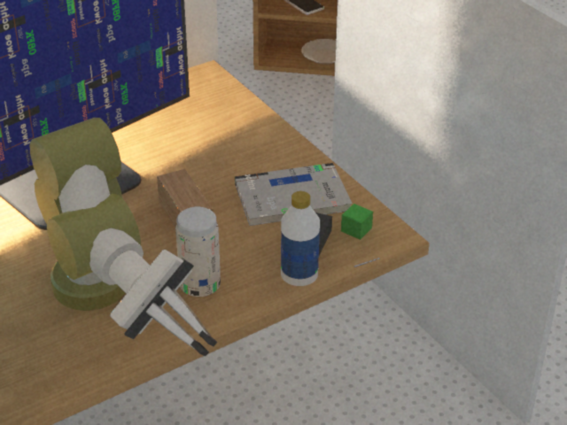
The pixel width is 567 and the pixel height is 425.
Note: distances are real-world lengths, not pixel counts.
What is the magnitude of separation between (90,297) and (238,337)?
240 millimetres

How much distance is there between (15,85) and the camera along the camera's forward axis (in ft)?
5.883

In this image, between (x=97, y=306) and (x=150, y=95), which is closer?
(x=97, y=306)

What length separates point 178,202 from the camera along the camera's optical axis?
73.25 inches

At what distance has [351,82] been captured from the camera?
8.382 ft

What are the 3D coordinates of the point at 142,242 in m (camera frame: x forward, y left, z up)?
(1.869, 0.241, -0.051)

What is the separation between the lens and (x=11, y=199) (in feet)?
6.377

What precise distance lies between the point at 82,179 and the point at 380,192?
116.8 centimetres

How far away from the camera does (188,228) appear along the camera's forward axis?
65.98 inches

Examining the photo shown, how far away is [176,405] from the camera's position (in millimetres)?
2463

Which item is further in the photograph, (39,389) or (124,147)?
(124,147)

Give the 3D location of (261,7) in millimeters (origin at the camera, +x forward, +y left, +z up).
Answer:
(3508, 69, 656)

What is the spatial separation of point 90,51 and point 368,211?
546 mm

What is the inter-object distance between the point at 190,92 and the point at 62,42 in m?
0.462

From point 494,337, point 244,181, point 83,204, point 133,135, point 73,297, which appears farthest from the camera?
point 494,337

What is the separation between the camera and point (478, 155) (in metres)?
2.235

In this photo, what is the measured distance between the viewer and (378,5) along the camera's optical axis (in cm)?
235.4
